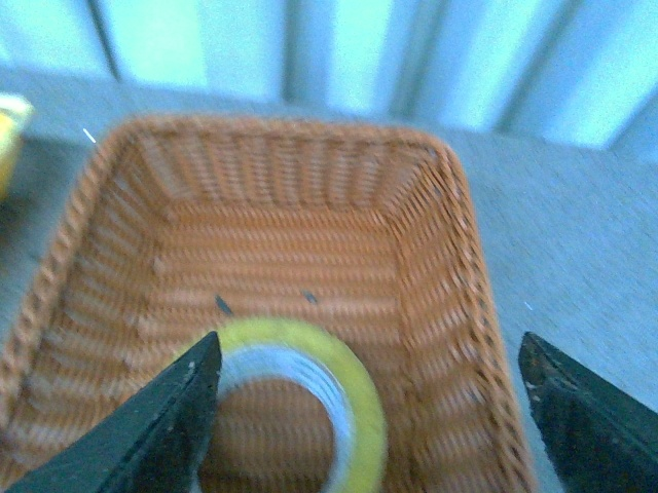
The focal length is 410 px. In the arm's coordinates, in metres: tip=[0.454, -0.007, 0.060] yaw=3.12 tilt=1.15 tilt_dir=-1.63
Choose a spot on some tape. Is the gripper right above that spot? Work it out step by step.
Tape: at (261, 348)
Where the gripper would land: (317, 453)
Offset right in the picture: about -0.035 m
Offset up in the picture: about 0.052 m
Picture right, in the arm's axes = (cos(yaw), sin(yaw)) = (cos(3.12), sin(3.12)) = (-1.000, 0.022)
Picture up, in the arm's axes = (-sin(yaw), cos(yaw)) = (-0.022, -1.000)
Move = offset right * picture right + offset up * picture up = -0.035 * (-1.000, 0.022) + 0.052 * (-0.022, -1.000) = (0.034, -0.053) m
Goal = tip + move = (0.454, -0.007) + (0.034, -0.053) = (0.488, -0.060) m
Length of the move = sqrt(0.034^2 + (-0.053)^2) = 0.063 m
Lined up (within 0.02 m)? 0.063 >= 0.02, so no
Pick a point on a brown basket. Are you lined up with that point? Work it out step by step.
Brown basket: at (257, 213)
Where the gripper would land: (317, 453)
Offset right in the picture: about -0.049 m
Offset up in the picture: about 0.157 m
Picture right, in the arm's axes = (cos(yaw), sin(yaw)) = (cos(3.12), sin(3.12)) = (-1.000, 0.022)
Picture up, in the arm's axes = (-sin(yaw), cos(yaw)) = (-0.022, -1.000)
Move = offset right * picture right + offset up * picture up = -0.049 * (-1.000, 0.022) + 0.157 * (-0.022, -1.000) = (0.046, -0.158) m
Goal = tip + move = (0.454, -0.007) + (0.046, -0.158) = (0.500, -0.165) m
Length of the move = sqrt(0.046^2 + (-0.158)^2) = 0.165 m
Lined up (within 0.02 m)? 0.165 >= 0.02, so no
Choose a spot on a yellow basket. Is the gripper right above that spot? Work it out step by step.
Yellow basket: at (14, 108)
Where the gripper would land: (317, 453)
Offset right in the picture: about -0.244 m
Offset up in the picture: about 0.230 m
Picture right, in the arm's axes = (cos(yaw), sin(yaw)) = (cos(3.12), sin(3.12)) = (-1.000, 0.022)
Picture up, in the arm's axes = (-sin(yaw), cos(yaw)) = (-0.022, -1.000)
Move = offset right * picture right + offset up * picture up = -0.244 * (-1.000, 0.022) + 0.230 * (-0.022, -1.000) = (0.239, -0.235) m
Goal = tip + move = (0.454, -0.007) + (0.239, -0.235) = (0.693, -0.242) m
Length of the move = sqrt(0.239^2 + (-0.235)^2) = 0.335 m
Lined up (within 0.02 m)? 0.335 >= 0.02, so no
